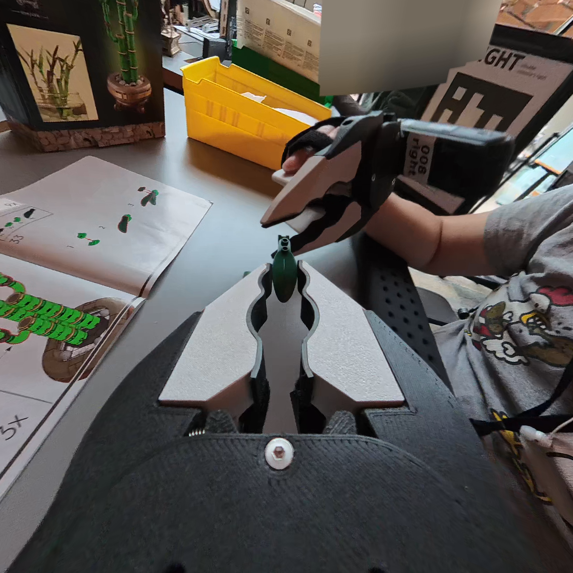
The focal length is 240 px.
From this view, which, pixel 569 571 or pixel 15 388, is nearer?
pixel 15 388

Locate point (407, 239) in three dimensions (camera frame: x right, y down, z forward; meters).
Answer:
(0.188, -0.073, 0.373)

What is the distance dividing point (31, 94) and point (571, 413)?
634 mm

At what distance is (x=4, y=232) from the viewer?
0.21m

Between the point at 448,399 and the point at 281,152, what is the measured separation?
0.50m

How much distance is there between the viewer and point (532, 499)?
0.22 meters

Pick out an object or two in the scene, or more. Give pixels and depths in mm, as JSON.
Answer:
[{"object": "grey table", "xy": [217, 173], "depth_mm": 420}, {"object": "Lego box", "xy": [84, 71], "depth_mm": 294}, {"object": "open instruction booklet", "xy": [93, 232], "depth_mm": 253}, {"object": "yellow bin", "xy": [235, 118], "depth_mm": 430}, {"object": "black chair", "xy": [394, 297], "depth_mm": 327}]

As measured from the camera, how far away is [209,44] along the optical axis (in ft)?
2.52

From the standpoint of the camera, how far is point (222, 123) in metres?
0.44

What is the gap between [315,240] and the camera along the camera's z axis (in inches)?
7.67

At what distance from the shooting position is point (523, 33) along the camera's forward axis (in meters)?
0.40

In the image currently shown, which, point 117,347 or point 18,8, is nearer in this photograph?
point 117,347

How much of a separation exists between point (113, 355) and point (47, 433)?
0.06 m

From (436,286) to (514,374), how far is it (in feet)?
5.79

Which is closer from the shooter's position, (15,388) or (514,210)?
(15,388)

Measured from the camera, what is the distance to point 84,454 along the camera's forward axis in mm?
54

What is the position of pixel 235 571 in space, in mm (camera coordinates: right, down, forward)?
(-8, 44, 37)

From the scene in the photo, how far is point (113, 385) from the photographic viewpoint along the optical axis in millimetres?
179
